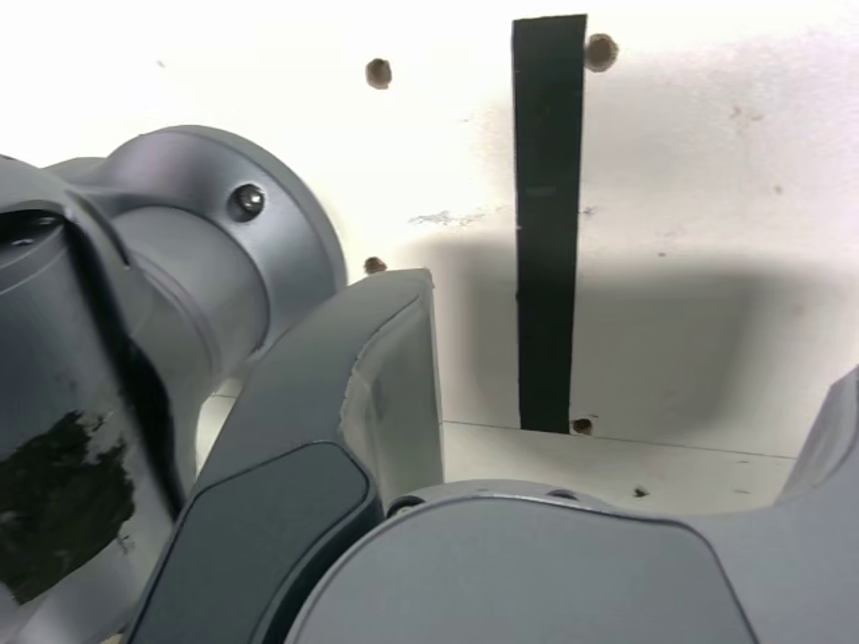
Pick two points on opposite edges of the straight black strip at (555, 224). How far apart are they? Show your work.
True size ≈ 1.9 cm
Endpoints: (517, 224), (577, 224)
Size in the image = 577 − 517 = 60 px
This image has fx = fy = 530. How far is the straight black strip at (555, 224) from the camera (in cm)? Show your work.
Distance = focal length × true size / size in the image = 530 × 1.9 / 60 = 16.8 cm
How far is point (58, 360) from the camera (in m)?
0.112
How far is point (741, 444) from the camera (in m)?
0.196
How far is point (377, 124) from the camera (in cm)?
16.8
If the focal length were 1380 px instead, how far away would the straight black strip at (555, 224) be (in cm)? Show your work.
Distance = focal length × true size / size in the image = 1380 × 1.9 / 60 = 43.7 cm
